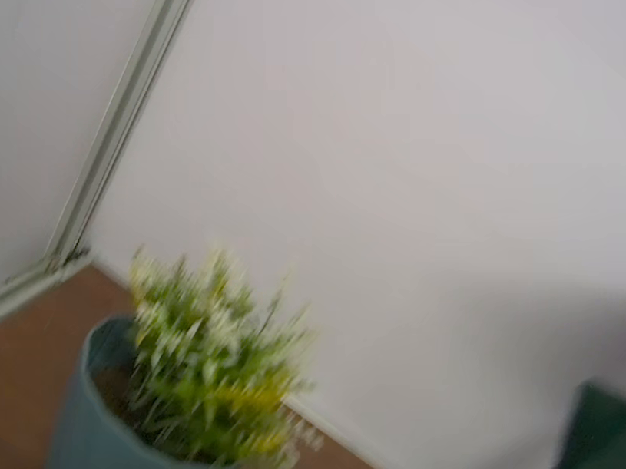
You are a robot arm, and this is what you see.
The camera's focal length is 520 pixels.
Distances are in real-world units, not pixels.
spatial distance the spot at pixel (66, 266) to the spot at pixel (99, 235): 8 cm.
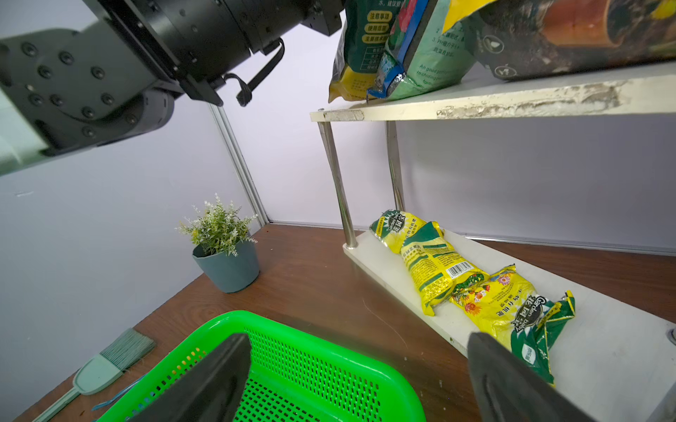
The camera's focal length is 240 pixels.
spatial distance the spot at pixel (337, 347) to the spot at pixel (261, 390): 18 cm.
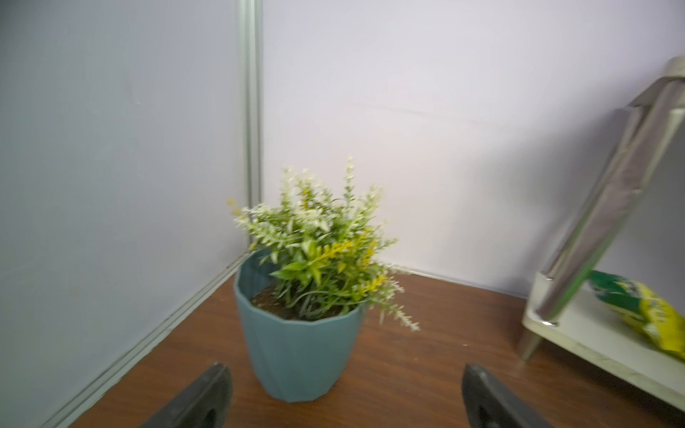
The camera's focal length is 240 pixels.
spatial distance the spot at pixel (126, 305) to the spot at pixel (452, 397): 40 cm.
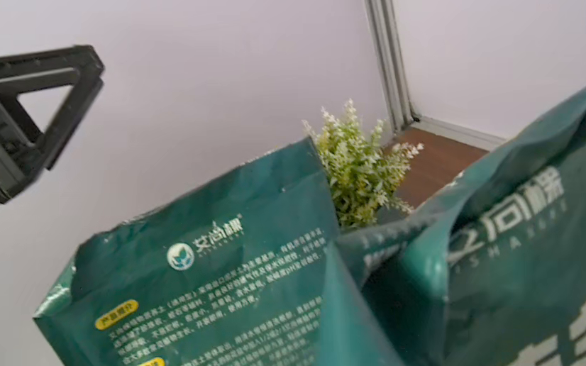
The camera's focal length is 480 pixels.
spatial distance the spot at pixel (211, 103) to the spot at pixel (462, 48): 36 cm.
